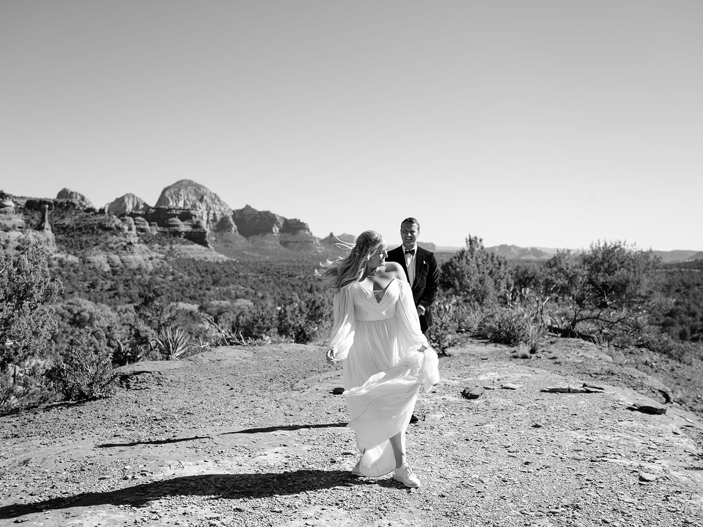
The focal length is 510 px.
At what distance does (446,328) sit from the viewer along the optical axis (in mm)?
11764

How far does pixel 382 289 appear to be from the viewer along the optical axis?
4.15 meters

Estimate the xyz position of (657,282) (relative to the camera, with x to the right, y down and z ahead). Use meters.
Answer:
(11.53, 0.73, 19.10)

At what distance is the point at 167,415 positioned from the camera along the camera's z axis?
6.82m

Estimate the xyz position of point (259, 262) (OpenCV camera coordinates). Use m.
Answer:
(-12.97, -0.19, 72.47)

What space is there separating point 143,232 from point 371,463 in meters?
79.3

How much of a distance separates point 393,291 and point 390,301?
0.28 feet

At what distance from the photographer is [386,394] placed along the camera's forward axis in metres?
3.94

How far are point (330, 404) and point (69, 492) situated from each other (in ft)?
12.5

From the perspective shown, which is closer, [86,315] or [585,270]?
[585,270]

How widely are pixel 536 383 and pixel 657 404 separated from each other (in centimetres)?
170

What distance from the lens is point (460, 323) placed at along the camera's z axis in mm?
14130

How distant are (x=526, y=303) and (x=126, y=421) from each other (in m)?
14.4

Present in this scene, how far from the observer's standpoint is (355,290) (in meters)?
4.13

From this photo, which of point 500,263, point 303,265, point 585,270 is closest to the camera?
point 585,270

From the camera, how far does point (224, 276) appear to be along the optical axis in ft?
173

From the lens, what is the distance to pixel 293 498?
148 inches

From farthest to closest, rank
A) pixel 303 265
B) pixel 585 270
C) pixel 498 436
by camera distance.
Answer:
pixel 303 265, pixel 585 270, pixel 498 436

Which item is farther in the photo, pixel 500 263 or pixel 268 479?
pixel 500 263

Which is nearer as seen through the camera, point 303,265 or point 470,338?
point 470,338

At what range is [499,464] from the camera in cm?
470

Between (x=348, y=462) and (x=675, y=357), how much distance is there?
14836mm

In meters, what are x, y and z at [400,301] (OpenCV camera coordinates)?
(0.40, 0.31, 4.18)
